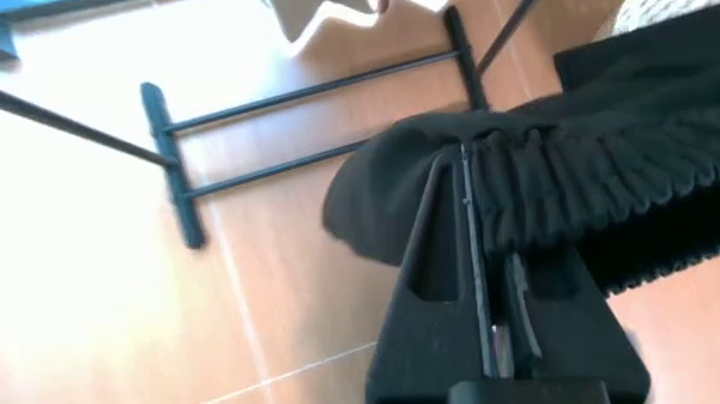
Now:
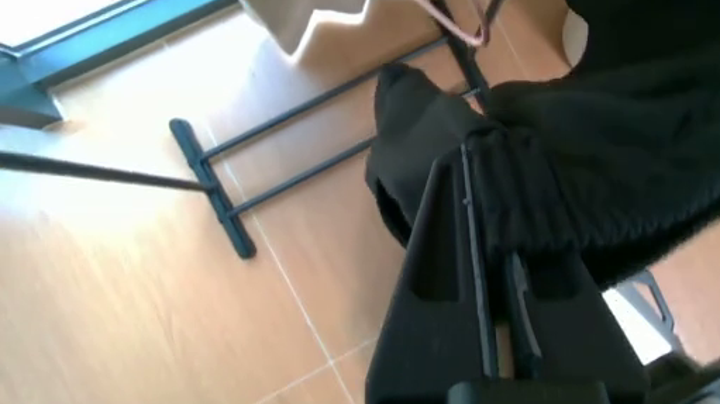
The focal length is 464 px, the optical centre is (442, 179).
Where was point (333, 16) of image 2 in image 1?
[344, 11]
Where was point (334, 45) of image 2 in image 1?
[339, 41]
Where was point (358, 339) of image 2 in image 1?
[302, 361]
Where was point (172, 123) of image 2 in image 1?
[143, 86]
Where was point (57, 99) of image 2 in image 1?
[19, 36]
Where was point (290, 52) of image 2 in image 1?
[292, 40]
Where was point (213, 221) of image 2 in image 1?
[165, 201]
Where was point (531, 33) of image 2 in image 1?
[543, 66]
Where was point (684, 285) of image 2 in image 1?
[661, 356]
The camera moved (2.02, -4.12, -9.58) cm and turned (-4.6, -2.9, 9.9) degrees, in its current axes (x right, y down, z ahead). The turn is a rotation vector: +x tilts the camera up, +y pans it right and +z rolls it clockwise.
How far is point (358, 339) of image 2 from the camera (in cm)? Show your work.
Match in image 1: (302, 361)
Lens distortion: small
Without the rotation = (302, 361) rotated by (4.6, 2.9, -9.9) degrees = (359, 336)
Disparity in y = 336 − 339 = -3 px, too small to triangulate
Depth ≈ 126.4 cm
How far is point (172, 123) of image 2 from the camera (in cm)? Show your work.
Match in image 1: (143, 86)
Lens distortion: small
Without the rotation = (143, 86) rotated by (4.6, 2.9, -9.9) degrees = (157, 101)
Disparity in y = 101 − 123 = -22 px
Pixels from centre = 101 − 179 = -78 px
Depth = (focal length × move down − pixels from centre × move ahead) / disparity = (464 × (-4.12) − (-78) × (-9.58)) / (-22) = (-1911.68 − 747.24) / (-22) = -2658.92 / (-22) = 120.9 cm
